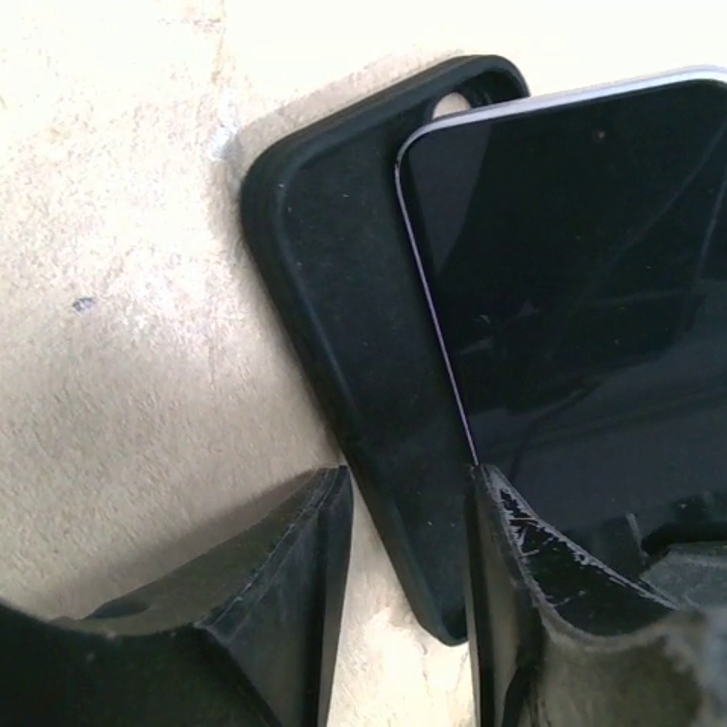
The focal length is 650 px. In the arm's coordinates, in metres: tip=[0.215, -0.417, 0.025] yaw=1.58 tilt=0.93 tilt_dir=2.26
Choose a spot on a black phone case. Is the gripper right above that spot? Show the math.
Black phone case: at (323, 226)
Going straight down, the gripper lands at: (387, 469)
Error right in the picture ≈ -0.016 m
Error up in the picture ≈ 0.057 m
Picture right, in the arm's axes = (cos(yaw), sin(yaw)) = (cos(1.58), sin(1.58)) = (-0.009, 1.000)
Picture up, in the arm's axes = (-sin(yaw), cos(yaw)) = (-1.000, -0.009)
Move = error right × picture right + error up × picture up = -0.016 × (-0.009, 1.000) + 0.057 × (-1.000, -0.009) = (-0.057, -0.017) m
Target = tip + move = (0.215, -0.417) + (-0.057, -0.017) = (0.158, -0.434) m
Distance to move = √((-0.057)² + (-0.017)²) = 0.059 m
Lined up (within 0.02 m)? 0.059 ≥ 0.02, so no
